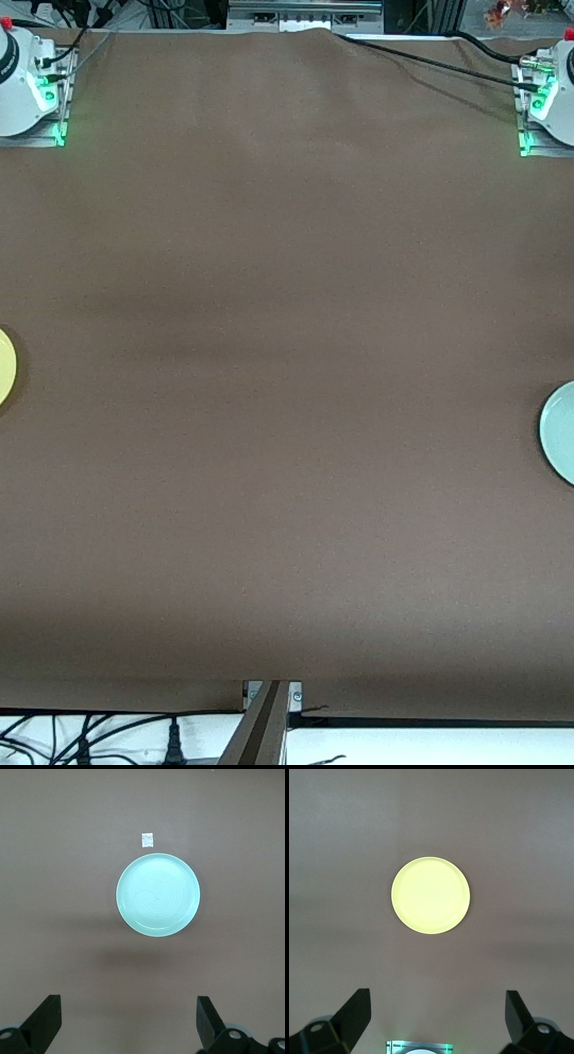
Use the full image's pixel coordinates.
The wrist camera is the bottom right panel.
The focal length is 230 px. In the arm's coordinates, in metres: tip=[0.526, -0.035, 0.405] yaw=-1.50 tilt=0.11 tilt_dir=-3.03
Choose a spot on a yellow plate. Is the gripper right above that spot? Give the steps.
Yellow plate: at (431, 894)
Spot straight below the gripper: (448, 899)
Offset right in the picture ≈ -0.042 m
Offset up in the picture ≈ 0.014 m
Picture right, in the arm's axes = (cos(yaw), sin(yaw)) = (cos(-1.50), sin(-1.50)) = (0.071, -0.997)
Picture up, in the arm's axes = (-sin(yaw), cos(yaw)) = (0.997, 0.071)
Move = offset right · picture right + offset up · picture up = -0.042 · (0.071, -0.997) + 0.014 · (0.997, 0.071) = (0.011, 0.043) m
Target = tip + move = (0.526, -0.035) + (0.011, 0.043) = (0.537, 0.008) m
Length of the move = √(0.011² + 0.043²) = 0.044 m
Lined up (within 0.02 m)? 0.044 ≥ 0.02, so no
